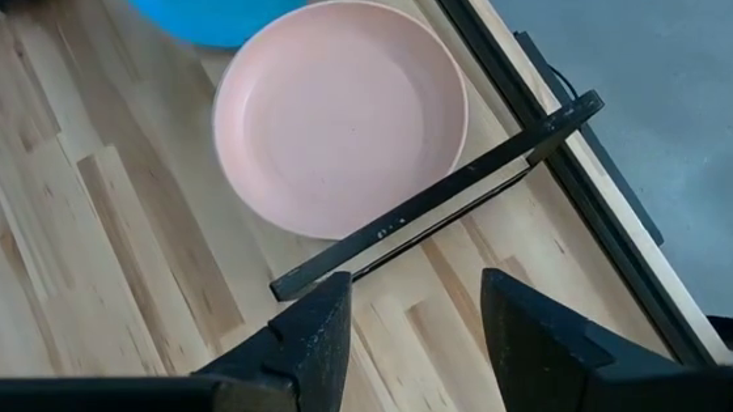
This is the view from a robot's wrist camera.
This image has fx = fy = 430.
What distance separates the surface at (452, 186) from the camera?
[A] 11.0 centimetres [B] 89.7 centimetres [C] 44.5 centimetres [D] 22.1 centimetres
D
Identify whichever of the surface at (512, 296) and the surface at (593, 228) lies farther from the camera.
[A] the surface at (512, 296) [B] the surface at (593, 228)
B
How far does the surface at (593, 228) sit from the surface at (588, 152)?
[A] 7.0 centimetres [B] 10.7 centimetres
A
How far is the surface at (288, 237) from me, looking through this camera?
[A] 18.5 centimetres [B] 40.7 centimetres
B
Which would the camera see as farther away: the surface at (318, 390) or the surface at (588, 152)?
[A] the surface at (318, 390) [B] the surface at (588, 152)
B
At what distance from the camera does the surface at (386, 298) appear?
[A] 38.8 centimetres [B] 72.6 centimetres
A
